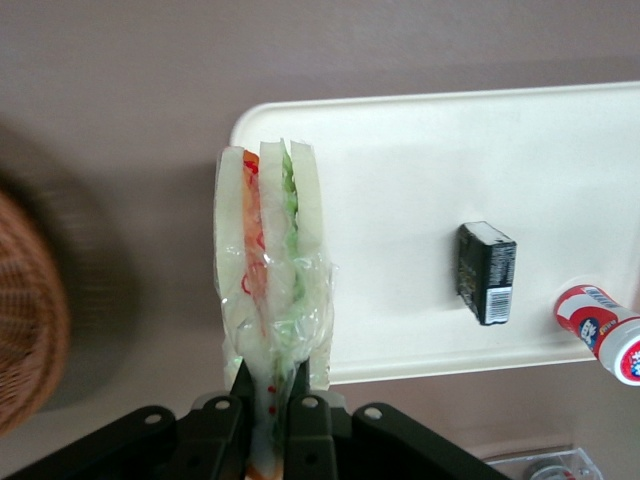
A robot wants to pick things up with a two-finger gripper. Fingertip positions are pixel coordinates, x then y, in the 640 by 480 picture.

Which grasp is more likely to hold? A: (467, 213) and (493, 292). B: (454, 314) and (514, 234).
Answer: B

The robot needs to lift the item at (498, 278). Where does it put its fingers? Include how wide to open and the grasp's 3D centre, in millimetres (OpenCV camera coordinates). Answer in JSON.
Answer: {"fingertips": [[441, 273], [521, 266]], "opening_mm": 72, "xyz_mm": [140, 22, 342]}

